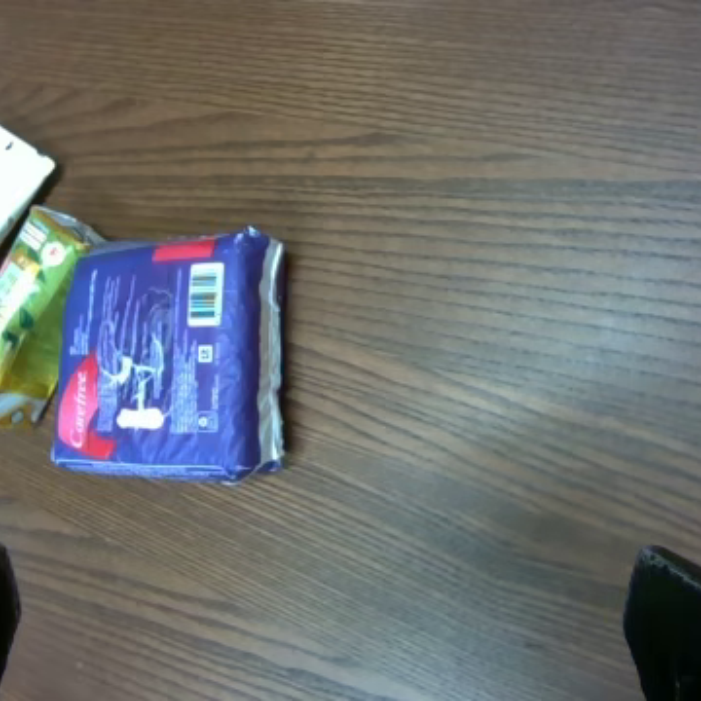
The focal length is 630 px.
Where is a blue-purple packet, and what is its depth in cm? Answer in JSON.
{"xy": [170, 353], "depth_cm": 32.3}
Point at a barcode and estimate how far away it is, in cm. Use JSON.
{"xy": [209, 271], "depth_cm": 32.2}
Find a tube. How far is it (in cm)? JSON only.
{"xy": [0, 168], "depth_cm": 42.7}
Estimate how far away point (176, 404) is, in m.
0.320
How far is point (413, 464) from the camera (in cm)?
33.4
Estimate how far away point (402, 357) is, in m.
0.340
